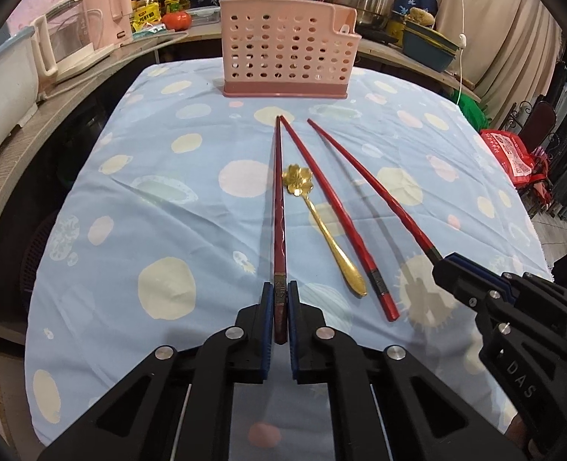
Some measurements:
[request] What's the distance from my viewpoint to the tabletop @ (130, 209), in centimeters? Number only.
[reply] 16.7
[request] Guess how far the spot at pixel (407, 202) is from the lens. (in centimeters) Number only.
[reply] 19.6
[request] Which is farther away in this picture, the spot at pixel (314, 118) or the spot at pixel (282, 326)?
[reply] spot at pixel (314, 118)
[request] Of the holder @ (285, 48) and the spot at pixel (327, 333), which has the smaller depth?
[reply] spot at pixel (327, 333)
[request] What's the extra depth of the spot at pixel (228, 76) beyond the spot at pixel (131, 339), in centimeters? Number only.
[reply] 13.5
